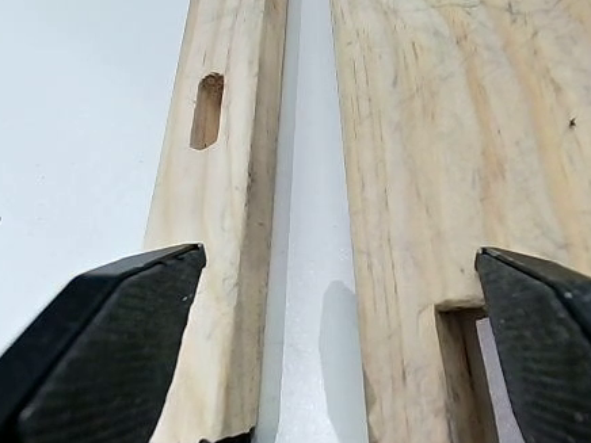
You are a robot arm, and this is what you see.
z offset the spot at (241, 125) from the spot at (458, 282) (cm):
6.4
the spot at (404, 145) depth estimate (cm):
12.6
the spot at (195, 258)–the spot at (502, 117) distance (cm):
9.6
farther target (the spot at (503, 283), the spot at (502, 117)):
spot at (502, 117)
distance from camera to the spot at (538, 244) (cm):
9.9
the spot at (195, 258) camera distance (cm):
10.2
